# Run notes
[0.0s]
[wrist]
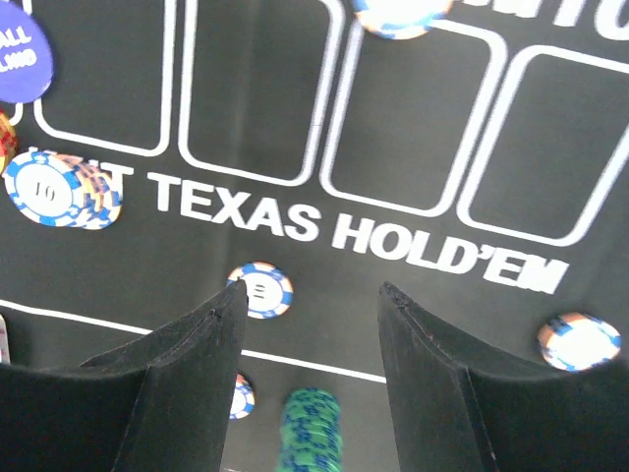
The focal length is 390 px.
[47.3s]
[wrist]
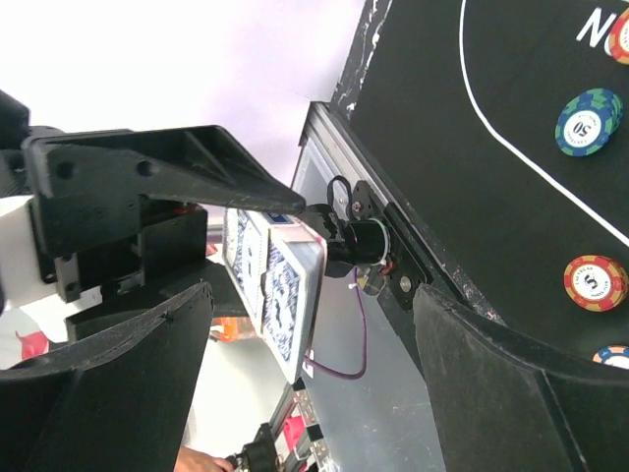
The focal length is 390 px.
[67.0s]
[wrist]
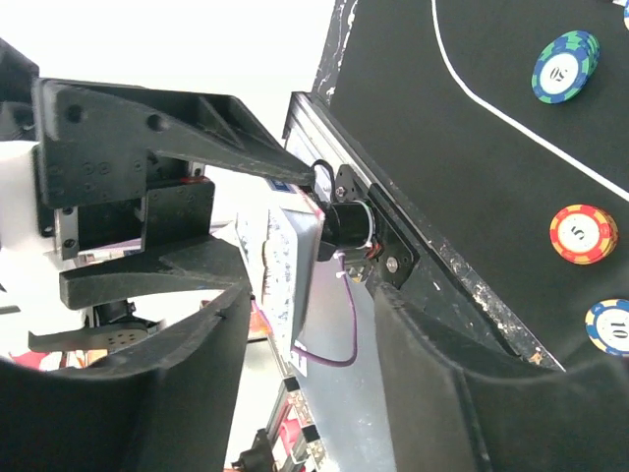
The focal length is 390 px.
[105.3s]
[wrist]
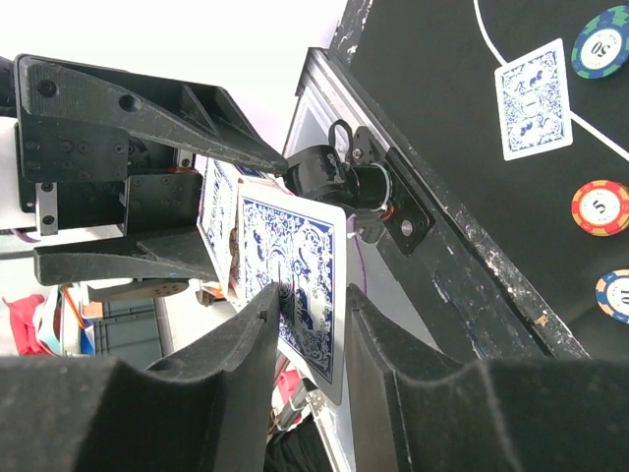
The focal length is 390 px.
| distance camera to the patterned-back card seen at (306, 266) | 13 cm |
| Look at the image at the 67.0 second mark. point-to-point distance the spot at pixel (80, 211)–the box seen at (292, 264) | 13 cm |
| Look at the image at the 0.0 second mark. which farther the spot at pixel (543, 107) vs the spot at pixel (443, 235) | the spot at pixel (443, 235) |
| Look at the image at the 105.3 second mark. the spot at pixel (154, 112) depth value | 18 cm |
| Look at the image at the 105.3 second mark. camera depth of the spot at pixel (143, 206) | 24 cm |
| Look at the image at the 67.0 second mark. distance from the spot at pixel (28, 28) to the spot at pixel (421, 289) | 59 cm |
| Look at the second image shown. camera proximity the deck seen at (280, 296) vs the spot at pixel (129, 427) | the spot at pixel (129, 427) |
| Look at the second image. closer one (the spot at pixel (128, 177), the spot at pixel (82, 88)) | the spot at pixel (128, 177) |
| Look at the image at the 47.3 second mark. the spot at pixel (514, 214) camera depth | 36 cm |
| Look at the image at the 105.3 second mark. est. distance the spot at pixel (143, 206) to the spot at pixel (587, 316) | 35 cm |
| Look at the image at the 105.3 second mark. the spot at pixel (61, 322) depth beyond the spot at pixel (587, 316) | 183 cm |
